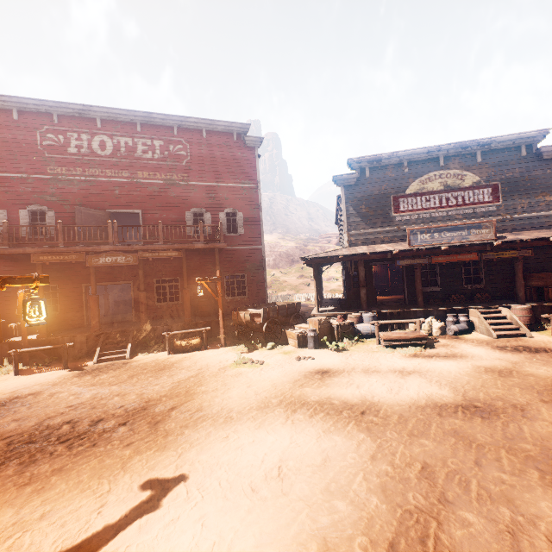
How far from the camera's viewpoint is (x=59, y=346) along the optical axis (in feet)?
34.2

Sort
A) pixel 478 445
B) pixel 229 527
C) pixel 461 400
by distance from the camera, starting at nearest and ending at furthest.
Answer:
pixel 229 527, pixel 478 445, pixel 461 400

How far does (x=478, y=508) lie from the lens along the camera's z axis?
316 cm

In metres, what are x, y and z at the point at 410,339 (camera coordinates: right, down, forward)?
(4.75, 2.24, 9.77)

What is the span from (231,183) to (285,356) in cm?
1205

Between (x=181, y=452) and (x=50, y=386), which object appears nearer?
(x=181, y=452)

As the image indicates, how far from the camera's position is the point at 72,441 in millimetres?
5242

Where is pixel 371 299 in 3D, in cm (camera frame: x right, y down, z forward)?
(502, 125, 1452)

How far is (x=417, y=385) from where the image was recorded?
21.6 ft

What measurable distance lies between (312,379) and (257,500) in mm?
4212

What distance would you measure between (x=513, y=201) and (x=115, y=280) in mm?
20902

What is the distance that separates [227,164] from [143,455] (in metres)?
16.4

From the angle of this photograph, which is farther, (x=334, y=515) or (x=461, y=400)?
(x=461, y=400)

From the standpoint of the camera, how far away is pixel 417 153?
46.2 ft

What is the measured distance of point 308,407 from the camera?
19.4 ft

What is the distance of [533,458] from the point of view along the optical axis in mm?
3910

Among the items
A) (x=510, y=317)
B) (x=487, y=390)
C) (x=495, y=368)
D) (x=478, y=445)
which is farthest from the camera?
(x=510, y=317)

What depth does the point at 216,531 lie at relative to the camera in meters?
3.09

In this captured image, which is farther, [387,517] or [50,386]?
[50,386]

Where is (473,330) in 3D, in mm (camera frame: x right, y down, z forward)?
(8332, 2305, 11617)

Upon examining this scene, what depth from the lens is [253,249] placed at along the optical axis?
1783 centimetres

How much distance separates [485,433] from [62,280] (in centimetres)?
1788

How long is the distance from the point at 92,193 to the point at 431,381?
57.9ft
